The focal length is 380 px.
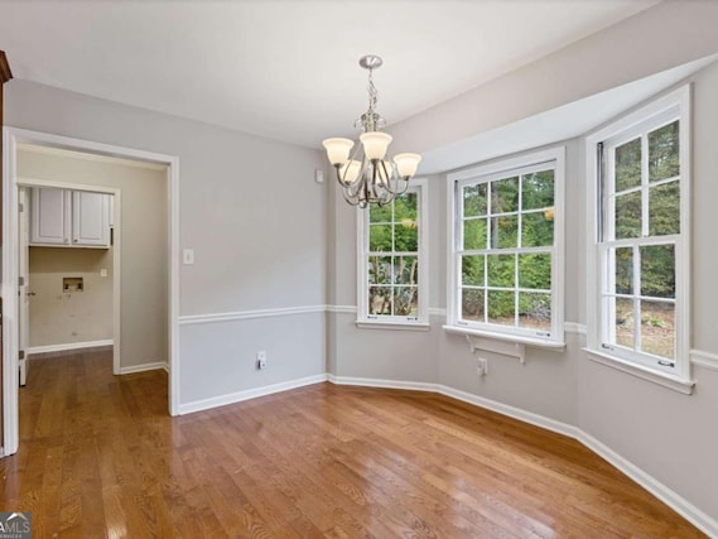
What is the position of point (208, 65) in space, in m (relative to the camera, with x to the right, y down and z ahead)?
(-0.94, -1.28, 2.40)

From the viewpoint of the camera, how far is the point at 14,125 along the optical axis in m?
2.53

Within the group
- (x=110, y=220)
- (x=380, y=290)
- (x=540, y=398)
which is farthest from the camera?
(x=110, y=220)

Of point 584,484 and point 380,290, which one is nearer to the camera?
point 584,484

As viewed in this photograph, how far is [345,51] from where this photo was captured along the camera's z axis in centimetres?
226

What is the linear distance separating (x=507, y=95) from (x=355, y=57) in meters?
1.05

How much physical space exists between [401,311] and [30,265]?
521 centimetres

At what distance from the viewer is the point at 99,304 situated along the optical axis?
18.9 feet

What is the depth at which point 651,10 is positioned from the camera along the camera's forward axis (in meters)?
1.91

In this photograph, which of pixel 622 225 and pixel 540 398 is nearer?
pixel 622 225

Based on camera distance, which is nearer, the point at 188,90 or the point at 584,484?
the point at 584,484

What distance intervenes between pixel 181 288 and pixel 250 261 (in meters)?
0.66

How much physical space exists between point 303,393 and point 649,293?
2.88 meters

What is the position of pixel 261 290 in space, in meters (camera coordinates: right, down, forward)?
(-0.94, 0.21, 3.70)

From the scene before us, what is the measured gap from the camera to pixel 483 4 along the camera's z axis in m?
1.88

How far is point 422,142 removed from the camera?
10.4ft

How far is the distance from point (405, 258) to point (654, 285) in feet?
6.76

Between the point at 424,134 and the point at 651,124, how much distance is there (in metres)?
1.50

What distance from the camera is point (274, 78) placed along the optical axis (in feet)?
8.46

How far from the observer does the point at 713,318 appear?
1.82m

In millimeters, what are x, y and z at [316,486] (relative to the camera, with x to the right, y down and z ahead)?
(-244, 1226, 2167)

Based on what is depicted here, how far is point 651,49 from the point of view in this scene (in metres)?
1.92

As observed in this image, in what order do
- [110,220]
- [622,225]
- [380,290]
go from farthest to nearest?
[110,220] → [380,290] → [622,225]
